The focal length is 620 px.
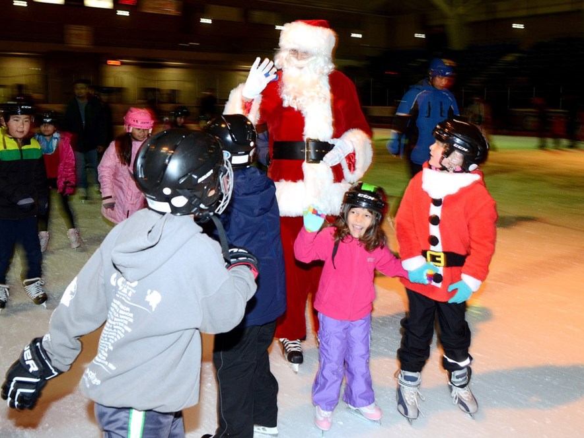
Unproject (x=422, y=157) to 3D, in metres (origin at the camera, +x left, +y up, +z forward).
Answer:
(-1.08, 0.51, 5.09)

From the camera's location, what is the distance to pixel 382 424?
2.93 m

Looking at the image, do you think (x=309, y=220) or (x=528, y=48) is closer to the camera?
(x=309, y=220)

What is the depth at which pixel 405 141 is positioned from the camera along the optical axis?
5229mm

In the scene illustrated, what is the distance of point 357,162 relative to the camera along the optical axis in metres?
3.63

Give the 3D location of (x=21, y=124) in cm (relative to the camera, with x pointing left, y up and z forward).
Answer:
(180, 63, 413)

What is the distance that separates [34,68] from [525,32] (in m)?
22.0

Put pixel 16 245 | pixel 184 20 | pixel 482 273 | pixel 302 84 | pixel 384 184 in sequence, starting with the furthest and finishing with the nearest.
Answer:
pixel 184 20
pixel 384 184
pixel 16 245
pixel 302 84
pixel 482 273

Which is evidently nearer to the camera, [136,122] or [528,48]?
[136,122]

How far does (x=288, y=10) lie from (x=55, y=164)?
26495 millimetres

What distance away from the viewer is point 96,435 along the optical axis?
9.16ft

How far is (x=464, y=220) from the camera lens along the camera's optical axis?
284 centimetres

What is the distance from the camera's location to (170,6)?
2772 centimetres

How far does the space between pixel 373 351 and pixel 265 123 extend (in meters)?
1.52

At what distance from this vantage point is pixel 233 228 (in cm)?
255

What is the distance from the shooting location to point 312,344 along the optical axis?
385 cm

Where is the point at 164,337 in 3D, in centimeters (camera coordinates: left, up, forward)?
(37, -34, 179)

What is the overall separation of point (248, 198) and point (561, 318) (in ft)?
8.87

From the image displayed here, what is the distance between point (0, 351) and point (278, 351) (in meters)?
1.64

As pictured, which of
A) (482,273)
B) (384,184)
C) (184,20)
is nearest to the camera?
(482,273)

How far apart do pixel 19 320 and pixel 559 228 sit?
5.50m

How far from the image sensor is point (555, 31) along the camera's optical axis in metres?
28.3

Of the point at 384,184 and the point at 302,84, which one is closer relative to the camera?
the point at 302,84
